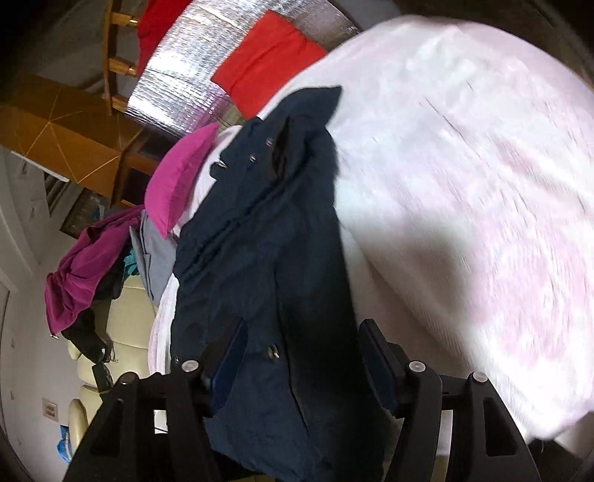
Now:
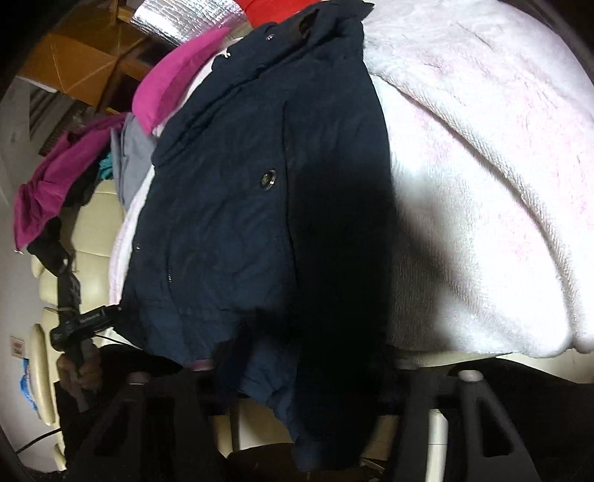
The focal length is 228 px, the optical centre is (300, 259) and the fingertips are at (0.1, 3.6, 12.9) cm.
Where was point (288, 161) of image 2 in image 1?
[285, 337]
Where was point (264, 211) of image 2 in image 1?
[274, 379]
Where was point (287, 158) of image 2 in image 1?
[284, 334]
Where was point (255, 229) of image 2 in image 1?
[271, 390]
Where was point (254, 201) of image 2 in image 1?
[266, 366]
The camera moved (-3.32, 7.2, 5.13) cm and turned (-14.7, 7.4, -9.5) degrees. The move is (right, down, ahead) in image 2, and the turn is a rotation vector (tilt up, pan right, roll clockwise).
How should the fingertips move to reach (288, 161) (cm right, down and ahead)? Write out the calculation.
Match in image 1: (285, 337)
Lens distortion: too large to triangulate
Depth by eye: about 13.1 cm
Right of the camera: about -0.8 cm
Down from the camera: about -6.0 cm
Offset = (right, down, depth) - fingertips = (-0.8, -6.0, 13.1) - (0.1, 3.6, 12.9) = (-0.9, -9.6, 0.2) cm
Between the fingers? no
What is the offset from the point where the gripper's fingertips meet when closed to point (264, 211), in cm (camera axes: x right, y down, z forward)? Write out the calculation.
Match in image 1: (274, 379)
Lens distortion: too large to triangulate
Depth by eye: about 13.1 cm
Right of the camera = (x - centre x) * depth / focal length = (264 - 300) * 13.1 / 228 = -2.1 cm
Down from the camera = (y - centre y) * depth / focal length = (211 - 259) * 13.1 / 228 = -2.8 cm
Offset = (right, down, depth) - fingertips = (-2.1, -2.8, 13.1) - (0.1, 3.6, 12.9) = (-2.2, -6.4, 0.2) cm
Between the fingers? no
